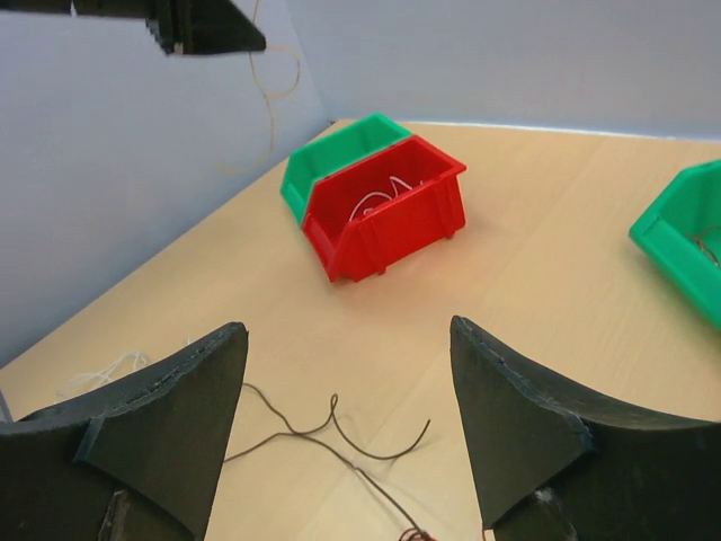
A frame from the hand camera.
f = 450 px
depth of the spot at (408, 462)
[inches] about 13 inches
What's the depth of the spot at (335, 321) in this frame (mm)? about 459 millimeters
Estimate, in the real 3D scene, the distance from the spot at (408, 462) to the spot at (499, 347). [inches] about 10 inches
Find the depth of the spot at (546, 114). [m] about 0.62 meters
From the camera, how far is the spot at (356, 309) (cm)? about 46 centimeters
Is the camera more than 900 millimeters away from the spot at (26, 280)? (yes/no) no
